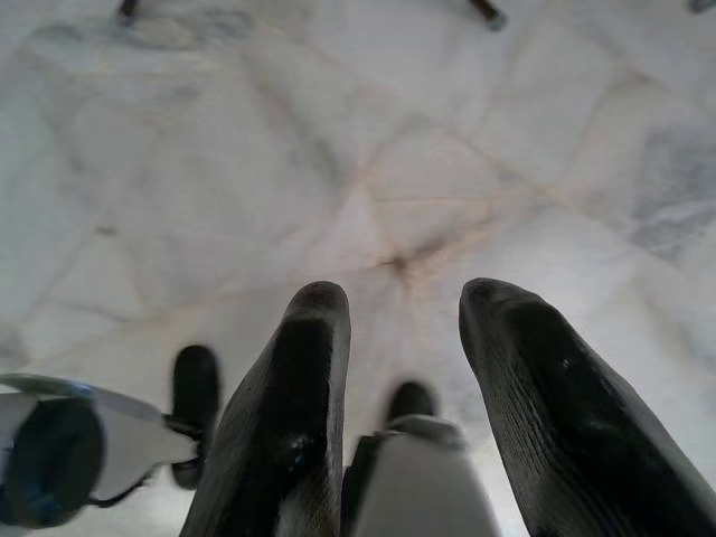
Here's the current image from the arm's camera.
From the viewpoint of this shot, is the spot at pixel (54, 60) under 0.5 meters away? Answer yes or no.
no

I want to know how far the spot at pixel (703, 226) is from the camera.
0.669 meters

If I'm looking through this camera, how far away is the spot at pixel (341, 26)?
0.772 meters

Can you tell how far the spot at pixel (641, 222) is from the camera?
0.672 meters

